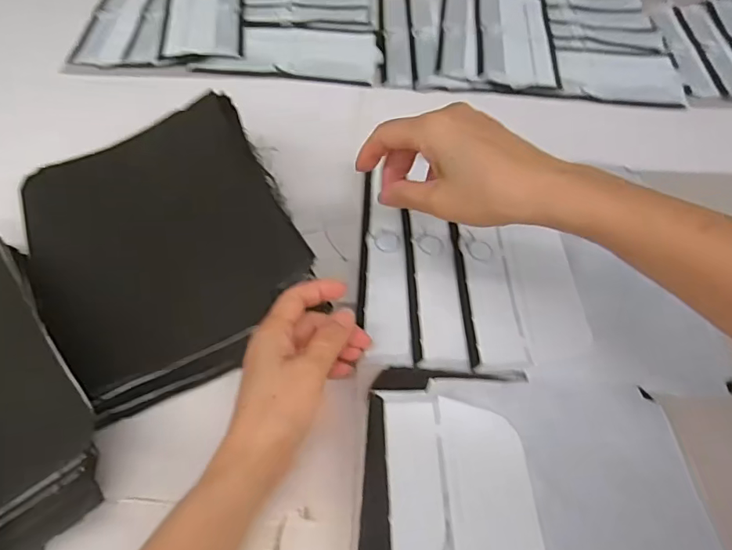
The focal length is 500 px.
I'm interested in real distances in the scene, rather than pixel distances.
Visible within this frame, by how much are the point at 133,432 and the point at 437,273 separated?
259mm

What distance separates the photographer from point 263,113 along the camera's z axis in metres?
0.57

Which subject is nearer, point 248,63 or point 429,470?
point 429,470

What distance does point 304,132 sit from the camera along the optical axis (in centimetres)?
56.0

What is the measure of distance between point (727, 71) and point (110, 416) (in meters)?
0.80

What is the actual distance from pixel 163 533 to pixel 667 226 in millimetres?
318

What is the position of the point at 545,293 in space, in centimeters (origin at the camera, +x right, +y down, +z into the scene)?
(14.7, 1.5, 41.5)

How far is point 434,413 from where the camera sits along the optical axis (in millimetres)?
345

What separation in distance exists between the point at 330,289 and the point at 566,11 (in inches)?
23.46

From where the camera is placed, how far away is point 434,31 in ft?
2.25

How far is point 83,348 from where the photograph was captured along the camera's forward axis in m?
0.36

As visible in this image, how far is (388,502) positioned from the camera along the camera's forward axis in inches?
12.17

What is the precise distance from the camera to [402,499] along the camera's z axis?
31.0cm

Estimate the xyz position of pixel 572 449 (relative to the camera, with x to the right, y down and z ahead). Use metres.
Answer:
(0.135, 0.114, 0.333)

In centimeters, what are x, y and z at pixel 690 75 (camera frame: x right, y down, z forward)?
(41.2, -25.2, 64.5)

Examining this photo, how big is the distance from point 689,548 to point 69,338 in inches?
16.84

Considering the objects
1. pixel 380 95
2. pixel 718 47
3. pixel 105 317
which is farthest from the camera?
pixel 718 47

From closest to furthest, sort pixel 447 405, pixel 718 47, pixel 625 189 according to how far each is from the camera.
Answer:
pixel 625 189, pixel 447 405, pixel 718 47

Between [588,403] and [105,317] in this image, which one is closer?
[588,403]

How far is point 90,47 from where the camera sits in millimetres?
625

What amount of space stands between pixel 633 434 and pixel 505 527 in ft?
0.37

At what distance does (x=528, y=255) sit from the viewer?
1.438ft
